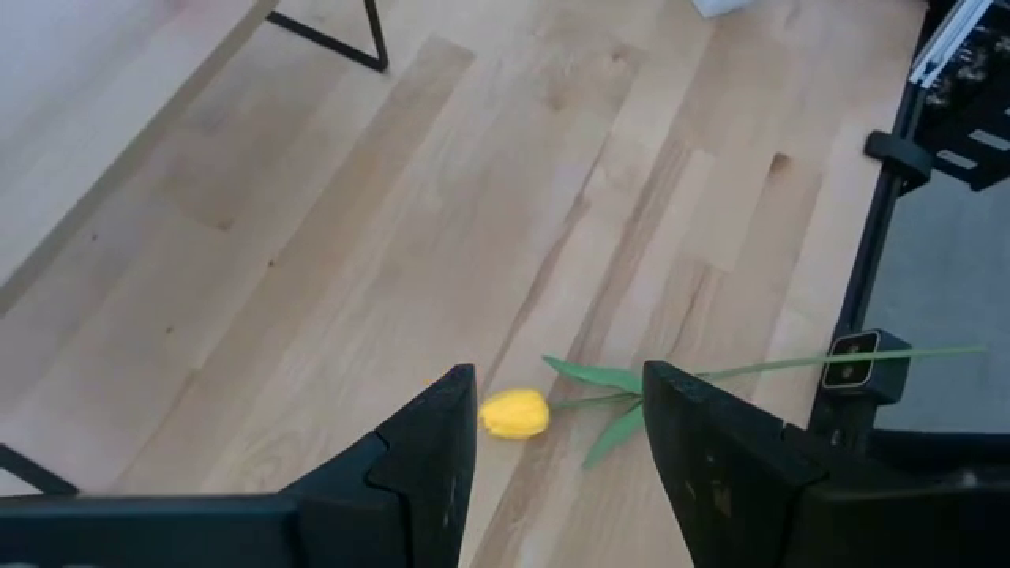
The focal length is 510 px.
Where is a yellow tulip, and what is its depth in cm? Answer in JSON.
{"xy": [513, 415], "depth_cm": 34.2}
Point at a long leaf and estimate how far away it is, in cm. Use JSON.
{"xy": [622, 379], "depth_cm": 37.4}
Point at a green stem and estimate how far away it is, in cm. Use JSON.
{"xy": [854, 357], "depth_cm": 35.2}
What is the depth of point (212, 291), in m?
0.385
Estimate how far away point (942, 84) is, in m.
0.571
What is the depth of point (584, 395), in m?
0.380
